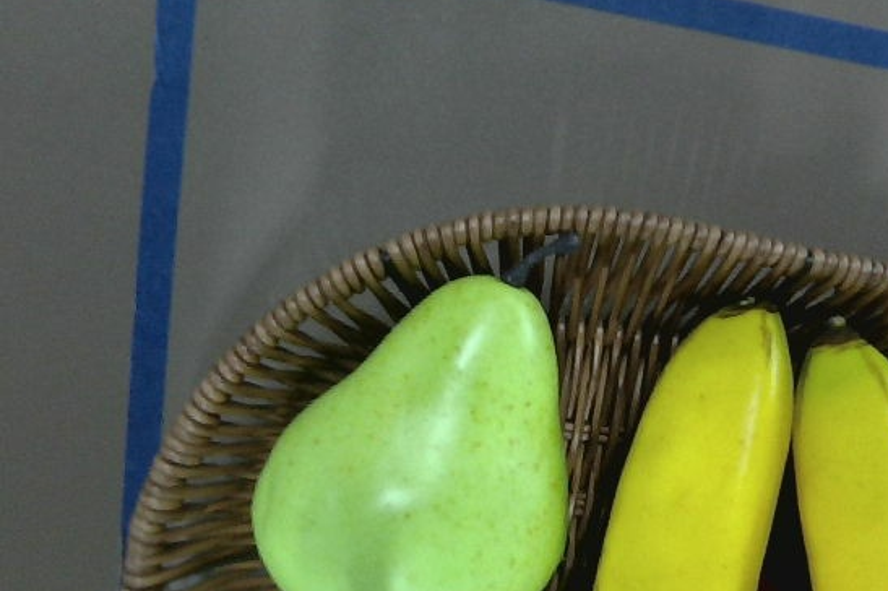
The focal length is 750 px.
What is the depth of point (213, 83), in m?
0.202
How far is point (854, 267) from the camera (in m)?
0.181
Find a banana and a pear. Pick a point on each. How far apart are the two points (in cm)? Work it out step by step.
Banana: pixel (698, 491), depth ≈ 16.1 cm
Pear: pixel (409, 500), depth ≈ 15.9 cm
Difference across the image ≈ 6.2 cm
Depth difference = 16.1 − 15.9 = 0.2 cm
Distance = √(difference across the image² + depth difference²) = √(6.2² + 0.2²) = 6.2 cm
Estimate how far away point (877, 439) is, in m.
0.164
